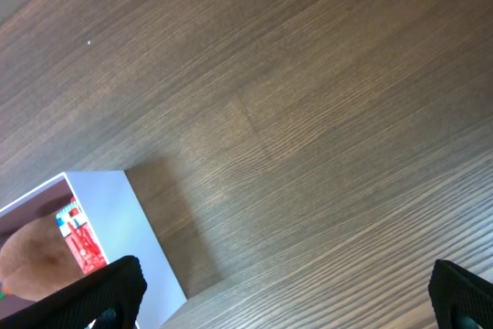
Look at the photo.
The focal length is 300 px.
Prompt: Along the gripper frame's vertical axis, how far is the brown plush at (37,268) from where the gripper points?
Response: Down 16.6 centimeters.

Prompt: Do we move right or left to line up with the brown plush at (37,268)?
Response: Left.

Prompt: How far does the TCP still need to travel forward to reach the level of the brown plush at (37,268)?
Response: ~17.0 centimeters.

